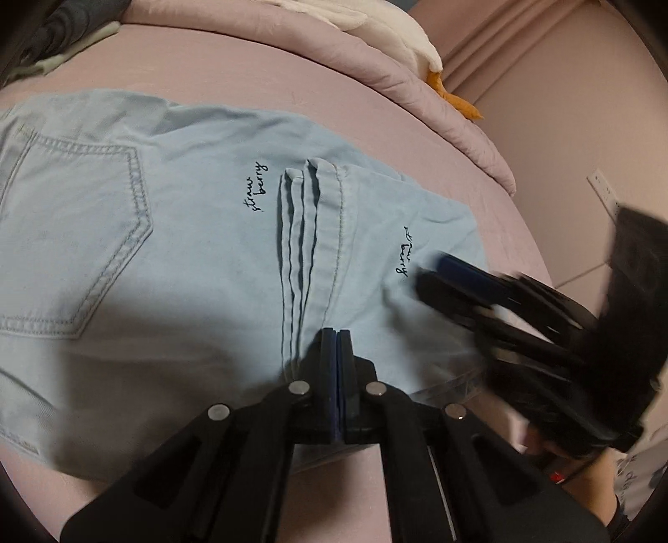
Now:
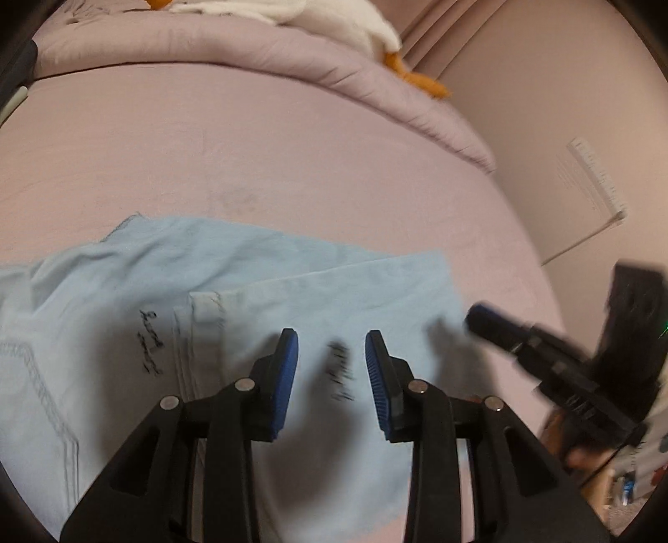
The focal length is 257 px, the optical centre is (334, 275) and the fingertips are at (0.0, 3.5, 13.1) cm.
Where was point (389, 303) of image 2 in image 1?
[440, 222]
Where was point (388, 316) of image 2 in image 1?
[440, 230]
